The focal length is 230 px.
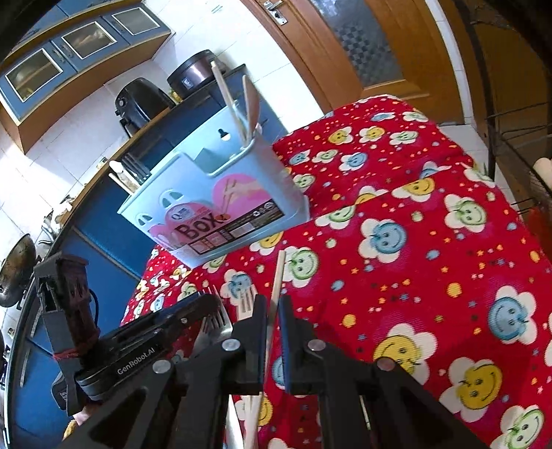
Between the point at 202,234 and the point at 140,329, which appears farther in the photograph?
the point at 202,234

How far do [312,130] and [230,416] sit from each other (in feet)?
1.31

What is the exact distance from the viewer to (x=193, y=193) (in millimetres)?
203

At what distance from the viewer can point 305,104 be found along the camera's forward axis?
1.26 meters

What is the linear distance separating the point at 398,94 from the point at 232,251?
129.3 cm

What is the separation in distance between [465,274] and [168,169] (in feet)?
0.80

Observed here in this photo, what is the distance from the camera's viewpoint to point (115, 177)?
254 mm

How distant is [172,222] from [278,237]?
0.375ft

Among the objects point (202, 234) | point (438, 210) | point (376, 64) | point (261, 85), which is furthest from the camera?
point (261, 85)

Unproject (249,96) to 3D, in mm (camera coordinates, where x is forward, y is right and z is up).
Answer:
(162, -20, 104)

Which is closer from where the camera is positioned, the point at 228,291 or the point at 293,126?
the point at 228,291

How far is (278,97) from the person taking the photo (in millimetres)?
1271

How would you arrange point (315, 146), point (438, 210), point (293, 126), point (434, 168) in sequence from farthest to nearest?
point (293, 126)
point (315, 146)
point (434, 168)
point (438, 210)

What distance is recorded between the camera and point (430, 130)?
0.698ft

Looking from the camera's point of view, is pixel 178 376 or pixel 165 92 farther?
pixel 165 92

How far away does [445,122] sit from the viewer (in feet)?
3.14

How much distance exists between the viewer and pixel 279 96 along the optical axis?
126.6cm

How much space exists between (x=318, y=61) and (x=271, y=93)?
0.38 meters

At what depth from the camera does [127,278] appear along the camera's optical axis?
58.9 centimetres

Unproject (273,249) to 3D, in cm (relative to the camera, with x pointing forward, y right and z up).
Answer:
(21.5, -0.2, -2.4)

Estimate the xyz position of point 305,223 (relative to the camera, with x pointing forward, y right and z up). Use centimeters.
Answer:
(21.8, 2.8, 0.2)

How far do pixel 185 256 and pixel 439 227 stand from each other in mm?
283

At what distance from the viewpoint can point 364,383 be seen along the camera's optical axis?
57mm
